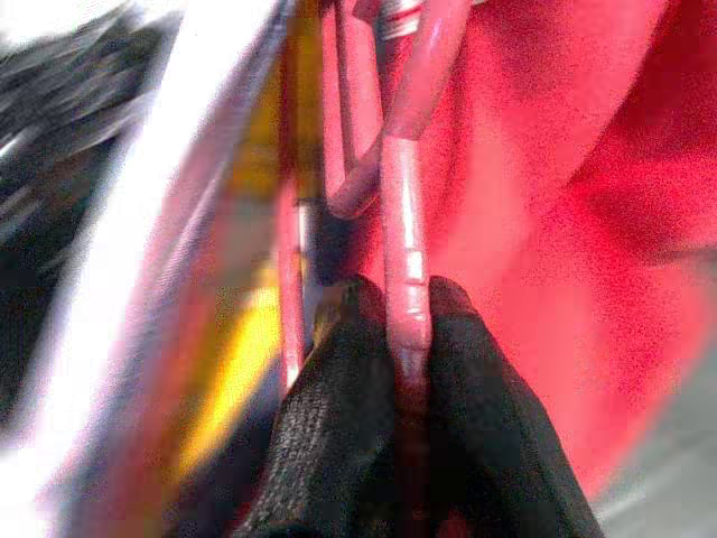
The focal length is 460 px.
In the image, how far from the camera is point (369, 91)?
0.10 m

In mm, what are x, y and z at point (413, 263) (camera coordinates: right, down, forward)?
(9, 0, 72)

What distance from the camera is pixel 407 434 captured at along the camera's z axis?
2.64 inches

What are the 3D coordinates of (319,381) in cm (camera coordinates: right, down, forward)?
(-0.5, 1.7, 6.3)

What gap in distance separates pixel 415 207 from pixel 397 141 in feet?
0.04

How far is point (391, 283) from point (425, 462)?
0.089ft

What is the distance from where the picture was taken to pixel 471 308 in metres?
0.08

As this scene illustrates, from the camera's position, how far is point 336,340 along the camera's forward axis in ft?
0.22

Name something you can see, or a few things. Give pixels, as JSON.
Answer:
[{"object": "pink hanger", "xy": [406, 213]}]

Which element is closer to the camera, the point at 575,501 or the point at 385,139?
the point at 575,501

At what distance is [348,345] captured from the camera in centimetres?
6.6

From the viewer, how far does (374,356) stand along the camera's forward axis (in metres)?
0.07

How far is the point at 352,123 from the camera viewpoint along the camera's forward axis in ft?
0.32

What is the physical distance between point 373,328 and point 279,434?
2.1 centimetres

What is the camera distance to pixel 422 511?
6.5 cm

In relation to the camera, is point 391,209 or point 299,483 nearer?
point 299,483
